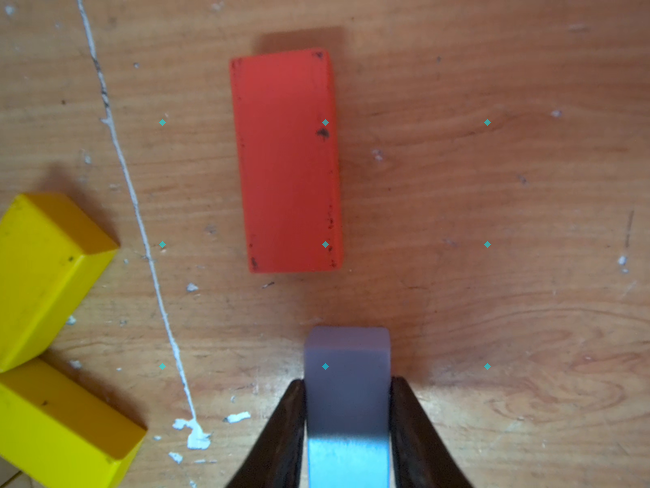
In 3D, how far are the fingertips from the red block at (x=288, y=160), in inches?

3.0

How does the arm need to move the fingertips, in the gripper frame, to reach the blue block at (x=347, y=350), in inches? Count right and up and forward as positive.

(0.0, 0.7, 0.0)

